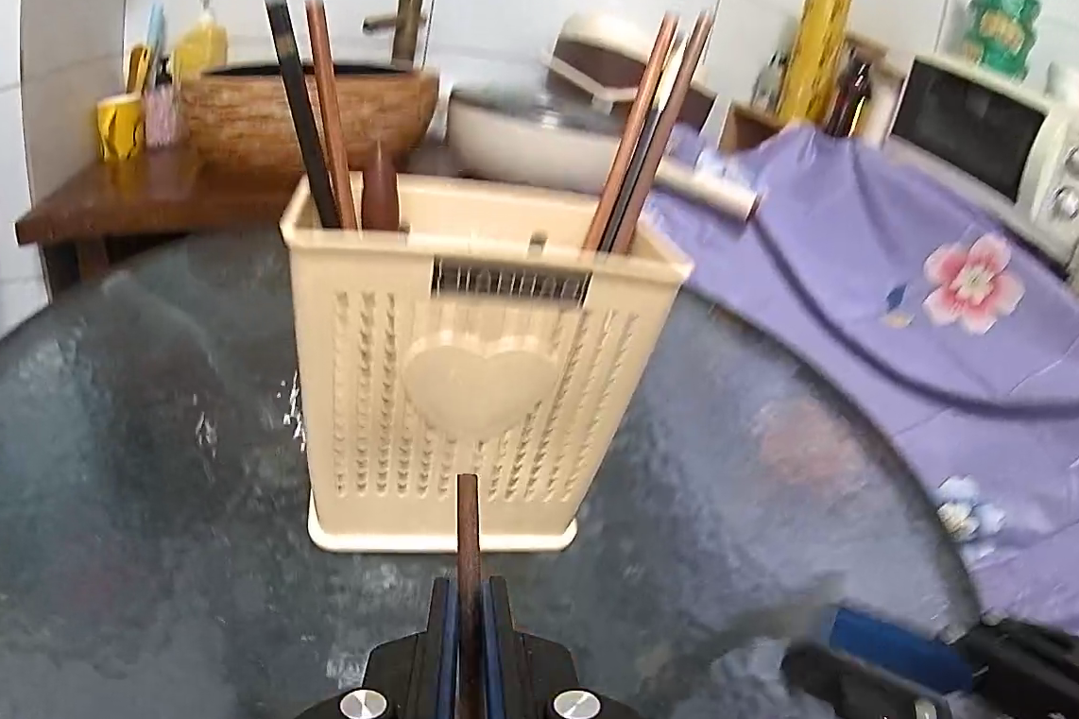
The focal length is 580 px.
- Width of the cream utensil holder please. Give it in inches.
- 5.1 inches.
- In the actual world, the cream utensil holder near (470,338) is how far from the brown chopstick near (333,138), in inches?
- 4.0 inches.
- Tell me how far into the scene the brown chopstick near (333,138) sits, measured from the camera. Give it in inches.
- 8.1 inches.
